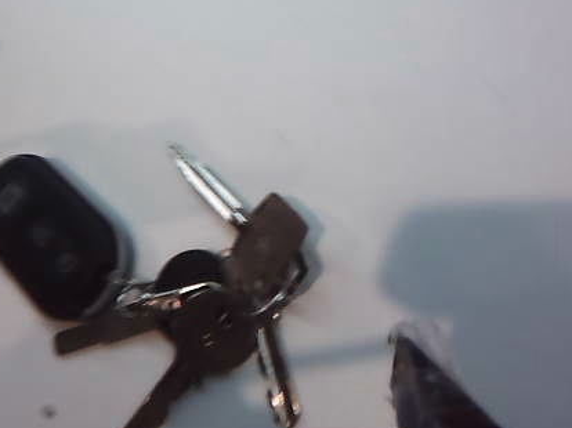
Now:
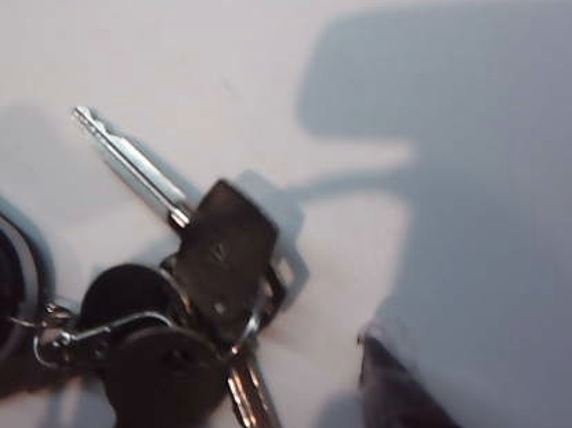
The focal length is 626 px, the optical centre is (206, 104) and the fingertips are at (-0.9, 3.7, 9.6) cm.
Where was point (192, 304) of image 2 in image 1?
[239, 281]
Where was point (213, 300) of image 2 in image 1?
[254, 278]
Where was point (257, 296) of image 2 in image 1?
[286, 276]
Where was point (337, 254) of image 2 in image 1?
[346, 256]
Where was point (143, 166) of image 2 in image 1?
[213, 184]
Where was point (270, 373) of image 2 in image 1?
[288, 337]
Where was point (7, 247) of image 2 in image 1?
[109, 231]
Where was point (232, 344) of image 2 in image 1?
[264, 306]
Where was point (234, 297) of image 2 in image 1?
[269, 276]
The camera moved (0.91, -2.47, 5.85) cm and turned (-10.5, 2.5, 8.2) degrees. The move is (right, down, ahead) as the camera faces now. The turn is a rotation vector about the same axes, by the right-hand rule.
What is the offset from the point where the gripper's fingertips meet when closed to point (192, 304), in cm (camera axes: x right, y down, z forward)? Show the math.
Match in image 1: (239, 281)
Lens distortion: small
Without the rotation = (239, 281) rotated by (10.5, -2.5, -8.2) degrees = (227, 158)
Shift in y = 158 − 304 = -146 px
Pixels from centre = 158 − 104 = 54 px
Depth = (focal length × move down − pixels from centre × move ahead) / shift = (626 × (-2.47) − 54 × 5.85) / (-146) = (-1546.22 − 315.9) / (-146) = -1862.12 / (-146) = 12.8 cm
Right of the camera = (x − centre x) × depth / focal length = (192 − 206) × 12.8 / 626 = -0.3 cm
Down from the camera = (y − centre y) × depth / focal length = (304 − 104) × 12.8 / 626 = 4.1 cm
Offset = (right, down, depth) − fingertips = (-0.3, 4.1, 12.8) − (-0.9, 3.7, 9.6) = (0.6, 0.4, 3.2) cm
Between the fingers? no
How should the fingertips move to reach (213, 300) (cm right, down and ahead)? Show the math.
Match in image 1: (254, 278)
Lens distortion: small
Without the rotation = (254, 278) rotated by (10.5, -2.5, -8.2) degrees = (241, 153)
Shift in y = 153 − 300 = -147 px
Pixels from centre = 153 − 104 = 49 px
Depth = (focal length × move down − pixels from centre × move ahead) / shift = (626 × (-2.47) − 49 × 5.85) / (-147) = (-1546.22 − 286.65) / (-147) = -1832.87 / (-147) = 12.5 cm
Right of the camera = (x − centre x) × depth / focal length = (213 − 206) × 12.5 / 626 = 0.1 cm
Down from the camera = (y − centre y) × depth / focal length = (300 − 104) × 12.5 / 626 = 3.9 cm
Offset = (right, down, depth) − fingertips = (0.1, 3.9, 12.5) − (-0.9, 3.7, 9.6) = (1.0, 0.2, 2.9) cm
Between the fingers? no
